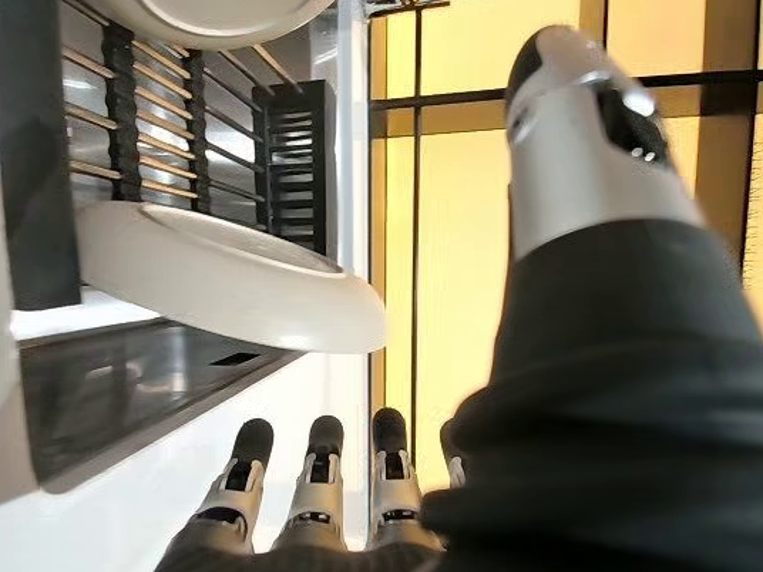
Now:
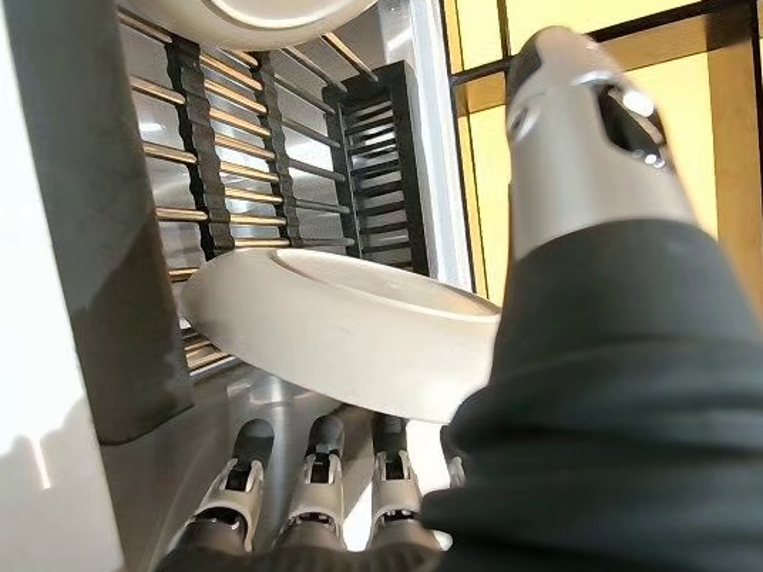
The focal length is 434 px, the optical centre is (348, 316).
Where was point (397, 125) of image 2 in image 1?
[314, 134]
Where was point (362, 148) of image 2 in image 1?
[282, 147]
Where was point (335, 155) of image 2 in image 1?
[257, 149]
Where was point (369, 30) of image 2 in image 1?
[298, 48]
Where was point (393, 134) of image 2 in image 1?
[311, 141]
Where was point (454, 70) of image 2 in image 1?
[374, 97]
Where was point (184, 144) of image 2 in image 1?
[108, 112]
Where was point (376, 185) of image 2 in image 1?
[292, 182]
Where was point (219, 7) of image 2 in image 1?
[150, 10]
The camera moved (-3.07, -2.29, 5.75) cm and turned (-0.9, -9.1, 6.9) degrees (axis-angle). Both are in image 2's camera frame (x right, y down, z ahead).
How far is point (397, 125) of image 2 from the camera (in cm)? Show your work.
In image 1: (314, 134)
Lens distortion: small
Without the rotation = (314, 134) rotated by (0.9, 9.1, -6.9) degrees = (361, 128)
Shift in x = 361 - 397 = -36 px
Pixels from centre = 361 - 348 = 13 px
Depth = (focal length * move right - pixels from centre * move ahead) / shift = (434 * (-3.07) - 13 * 5.75) / (-36) = (-1332.38 - 74.75) / (-36) = -1407.13 / (-36) = 39.1 cm
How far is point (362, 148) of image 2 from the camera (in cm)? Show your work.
In image 1: (282, 147)
Lens distortion: small
Without the rotation = (282, 147) rotated by (0.9, 9.1, -6.9) degrees = (331, 147)
Shift in x = 331 - 362 = -31 px
Pixels from centre = 331 - 348 = -17 px
Depth = (focal length * move right - pixels from centre * move ahead) / shift = (434 * (-3.07) - (-17) * 5.75) / (-31) = (-1332.38 - (-97.75)) / (-31) = -1234.63 / (-31) = 39.8 cm
